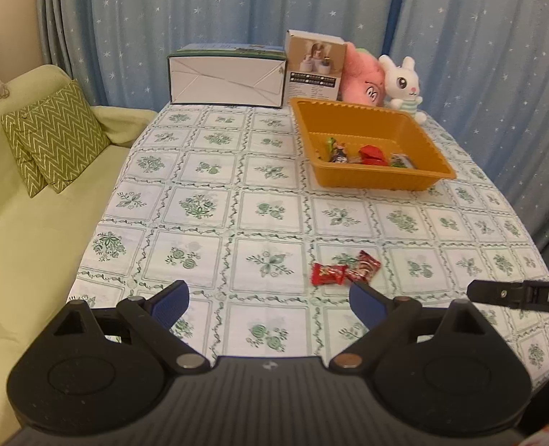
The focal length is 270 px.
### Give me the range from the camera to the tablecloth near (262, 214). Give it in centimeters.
36.1 cm

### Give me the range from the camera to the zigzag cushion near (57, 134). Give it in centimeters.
75.6 cm

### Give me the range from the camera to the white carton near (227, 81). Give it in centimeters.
54.8 cm

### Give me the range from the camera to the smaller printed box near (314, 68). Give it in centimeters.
54.5 cm

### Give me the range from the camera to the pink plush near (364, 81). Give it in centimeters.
57.6 cm

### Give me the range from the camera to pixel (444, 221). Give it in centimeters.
38.9 cm

